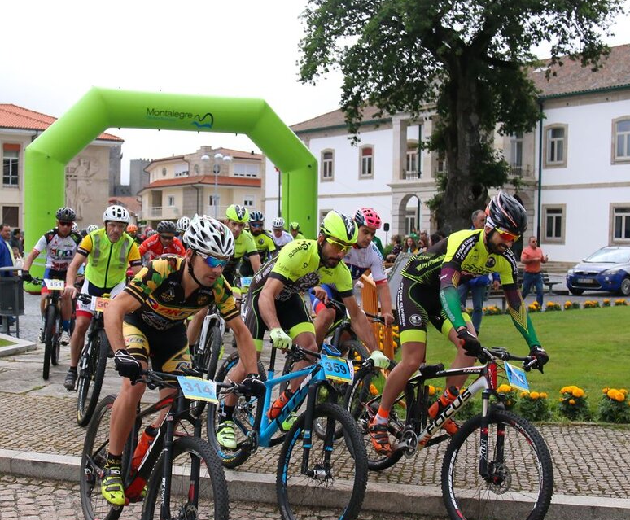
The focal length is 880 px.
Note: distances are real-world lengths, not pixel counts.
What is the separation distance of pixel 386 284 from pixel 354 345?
0.67 metres

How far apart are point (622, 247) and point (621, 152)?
16451 mm

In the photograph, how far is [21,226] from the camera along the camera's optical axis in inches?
2659

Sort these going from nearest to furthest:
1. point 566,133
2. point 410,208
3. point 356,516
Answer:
point 356,516 < point 566,133 < point 410,208

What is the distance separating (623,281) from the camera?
96.9ft

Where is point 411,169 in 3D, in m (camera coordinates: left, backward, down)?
(-6.36, -58.42, -5.95)

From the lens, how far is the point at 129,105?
2072 cm

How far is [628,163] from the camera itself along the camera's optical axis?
149 ft

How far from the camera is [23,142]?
67166 millimetres

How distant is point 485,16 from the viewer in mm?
34048

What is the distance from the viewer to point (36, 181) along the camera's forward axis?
19854 mm

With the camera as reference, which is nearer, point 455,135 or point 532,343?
point 532,343

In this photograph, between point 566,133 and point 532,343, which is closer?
point 532,343

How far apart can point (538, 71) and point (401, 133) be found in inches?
359

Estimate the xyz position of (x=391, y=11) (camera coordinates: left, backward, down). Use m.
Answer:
(-2.90, -33.54, -9.34)

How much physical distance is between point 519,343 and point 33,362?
7.56m

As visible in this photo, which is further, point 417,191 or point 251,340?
point 417,191

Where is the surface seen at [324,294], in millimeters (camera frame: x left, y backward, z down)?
(-85, -7967, 310)

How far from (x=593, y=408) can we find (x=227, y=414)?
4066mm

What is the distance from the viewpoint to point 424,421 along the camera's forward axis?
240 inches

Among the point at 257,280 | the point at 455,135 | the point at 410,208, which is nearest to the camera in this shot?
the point at 257,280

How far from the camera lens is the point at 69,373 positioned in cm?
972

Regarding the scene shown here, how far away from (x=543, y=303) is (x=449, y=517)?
742 inches
